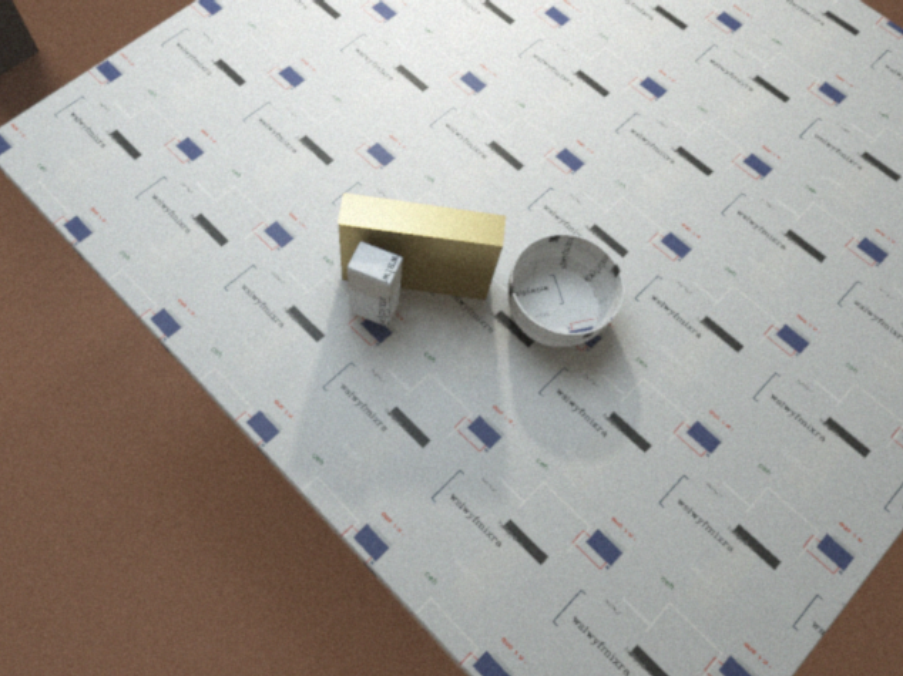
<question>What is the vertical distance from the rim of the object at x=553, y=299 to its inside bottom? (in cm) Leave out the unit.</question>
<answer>5.2</answer>
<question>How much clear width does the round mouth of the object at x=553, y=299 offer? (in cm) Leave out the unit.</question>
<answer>10.7</answer>
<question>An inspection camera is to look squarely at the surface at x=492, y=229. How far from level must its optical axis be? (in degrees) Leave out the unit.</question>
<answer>90</answer>
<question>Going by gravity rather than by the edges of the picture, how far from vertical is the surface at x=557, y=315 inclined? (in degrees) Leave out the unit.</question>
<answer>90</answer>
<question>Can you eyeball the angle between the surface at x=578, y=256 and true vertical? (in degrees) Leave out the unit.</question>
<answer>11</answer>
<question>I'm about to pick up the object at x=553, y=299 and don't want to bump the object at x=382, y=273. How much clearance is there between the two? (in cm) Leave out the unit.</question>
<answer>10.7</answer>
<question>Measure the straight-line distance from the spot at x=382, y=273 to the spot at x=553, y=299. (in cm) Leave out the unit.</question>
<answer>20.2</answer>
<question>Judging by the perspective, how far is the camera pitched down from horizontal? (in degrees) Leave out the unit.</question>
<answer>66</answer>
